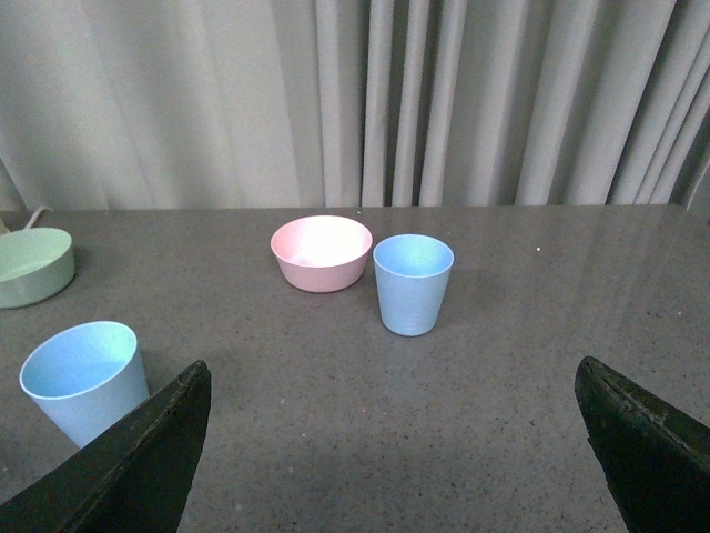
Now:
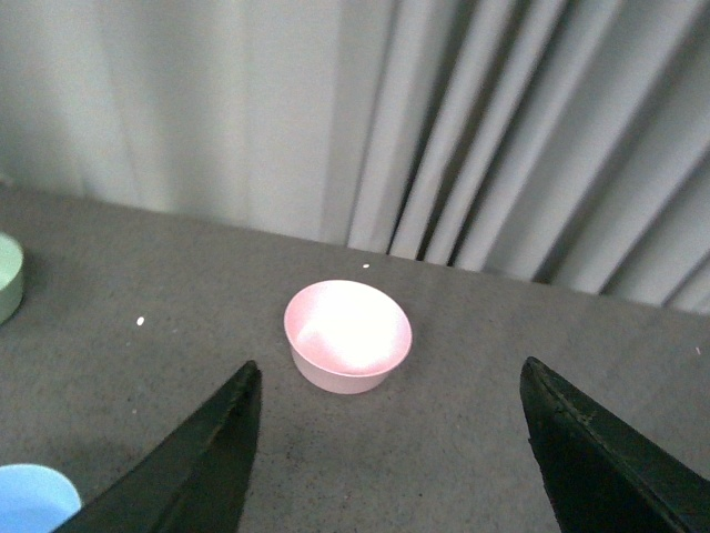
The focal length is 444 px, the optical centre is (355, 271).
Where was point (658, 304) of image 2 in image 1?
[601, 202]
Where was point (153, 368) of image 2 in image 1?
[178, 298]
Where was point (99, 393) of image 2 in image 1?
[139, 317]
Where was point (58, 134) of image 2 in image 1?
[83, 161]
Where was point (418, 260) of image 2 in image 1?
[386, 206]
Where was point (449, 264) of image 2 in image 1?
[414, 205]
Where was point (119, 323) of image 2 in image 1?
[148, 277]
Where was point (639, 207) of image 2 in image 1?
[551, 117]
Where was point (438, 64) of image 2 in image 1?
[357, 38]
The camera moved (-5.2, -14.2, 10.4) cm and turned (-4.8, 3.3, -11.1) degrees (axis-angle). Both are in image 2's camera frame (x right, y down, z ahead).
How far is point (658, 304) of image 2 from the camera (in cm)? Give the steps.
Match in image 1: (601, 202)
Lens distortion: small
Without the rotation = (601, 202) rotated by (4.8, -3.3, 11.1) degrees = (583, 212)
Disparity in y = 212 - 304 = -92 px
Pixels from centre = 212 - 271 = -59 px
Depth = (focal length · move down - pixels from centre · move ahead) / disparity = (444 · (-14.2) - (-59) · 10.4) / (-92) = (-6304.8 - (-613.6)) / (-92) = -5691.2 / (-92) = 61.9 cm
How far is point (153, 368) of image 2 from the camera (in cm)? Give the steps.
Match in image 1: (178, 298)
Lens distortion: small
Without the rotation = (178, 298) rotated by (4.8, -3.3, 11.1) degrees = (149, 223)
Disparity in y = 223 - 368 = -145 px
Pixels from centre = 223 - 271 = -48 px
Depth = (focal length · move down - pixels from centre · move ahead) / disparity = (444 · (-14.2) - (-48) · 10.4) / (-145) = (-6304.8 - (-499.2)) / (-145) = -5805.6 / (-145) = 40.0 cm
